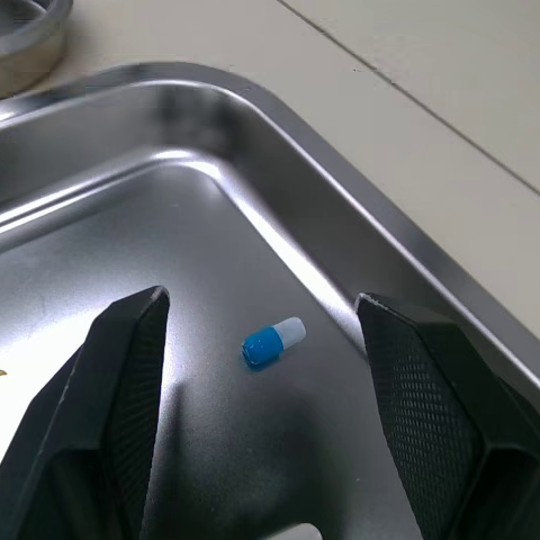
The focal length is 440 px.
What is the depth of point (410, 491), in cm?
7.7
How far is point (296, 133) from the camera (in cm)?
14.9
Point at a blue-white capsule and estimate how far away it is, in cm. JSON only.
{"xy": [273, 341], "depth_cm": 12.7}
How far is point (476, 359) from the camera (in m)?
0.07
